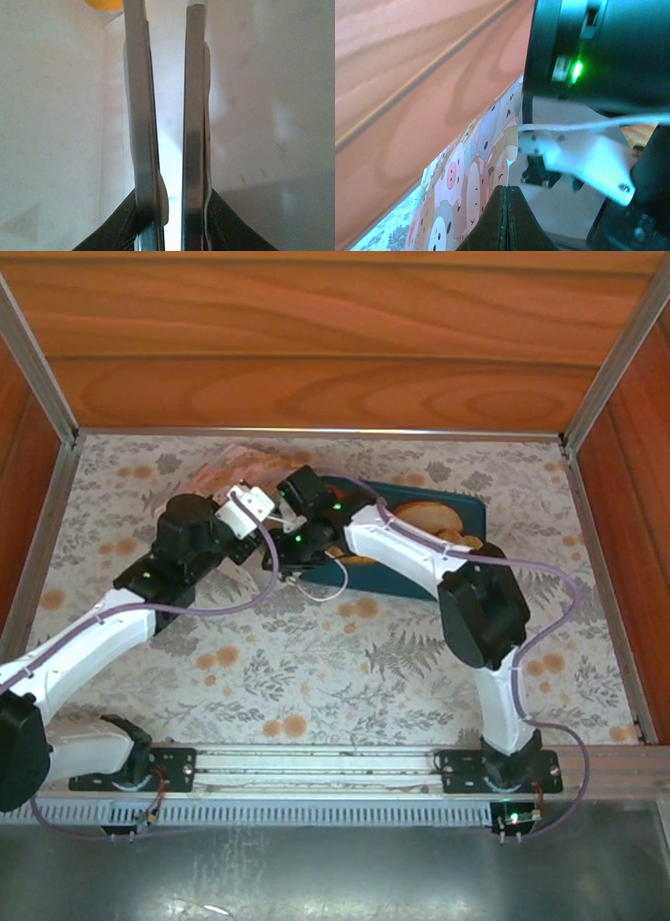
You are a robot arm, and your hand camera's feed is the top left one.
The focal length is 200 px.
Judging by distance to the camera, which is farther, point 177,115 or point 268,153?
point 177,115

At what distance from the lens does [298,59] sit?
13.9cm

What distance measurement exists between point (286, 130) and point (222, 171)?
0.062 meters

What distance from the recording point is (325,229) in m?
0.146

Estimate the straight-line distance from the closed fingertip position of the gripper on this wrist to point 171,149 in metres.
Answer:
0.108

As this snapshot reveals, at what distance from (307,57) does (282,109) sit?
3.7 cm

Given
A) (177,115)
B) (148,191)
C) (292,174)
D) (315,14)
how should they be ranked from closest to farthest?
(148,191), (315,14), (292,174), (177,115)

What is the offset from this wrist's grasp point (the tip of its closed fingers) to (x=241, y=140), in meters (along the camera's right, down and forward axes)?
(0.058, -0.021, 0.072)

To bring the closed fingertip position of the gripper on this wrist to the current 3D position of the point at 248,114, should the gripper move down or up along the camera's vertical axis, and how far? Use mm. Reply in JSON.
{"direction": "up", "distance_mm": 42}

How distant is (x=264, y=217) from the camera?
0.167 m

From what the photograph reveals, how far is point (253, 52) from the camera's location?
15.3 cm

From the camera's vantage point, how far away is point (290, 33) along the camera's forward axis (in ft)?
0.457

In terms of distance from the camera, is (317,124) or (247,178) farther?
(247,178)

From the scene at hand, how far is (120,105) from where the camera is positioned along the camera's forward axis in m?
0.241

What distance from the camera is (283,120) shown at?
0.149 meters

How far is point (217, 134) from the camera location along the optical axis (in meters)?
0.179

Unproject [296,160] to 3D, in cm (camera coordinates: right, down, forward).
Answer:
(9.4, 2.4, 14.8)

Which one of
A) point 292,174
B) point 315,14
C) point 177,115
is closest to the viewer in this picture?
point 315,14

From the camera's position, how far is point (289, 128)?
0.148 metres

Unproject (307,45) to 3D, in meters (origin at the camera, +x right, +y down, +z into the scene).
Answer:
(0.093, -0.055, 0.135)

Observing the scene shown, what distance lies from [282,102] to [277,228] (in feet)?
0.332

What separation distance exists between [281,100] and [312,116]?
0.022m

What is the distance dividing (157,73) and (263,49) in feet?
0.317

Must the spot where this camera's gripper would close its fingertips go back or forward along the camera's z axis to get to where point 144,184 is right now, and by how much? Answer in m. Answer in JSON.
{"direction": "back", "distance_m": 0.019}

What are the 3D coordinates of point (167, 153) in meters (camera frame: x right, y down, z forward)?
(-0.001, 0.026, 0.206)

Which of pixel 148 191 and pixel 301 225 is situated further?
pixel 301 225

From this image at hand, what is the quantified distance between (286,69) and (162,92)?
0.351 ft
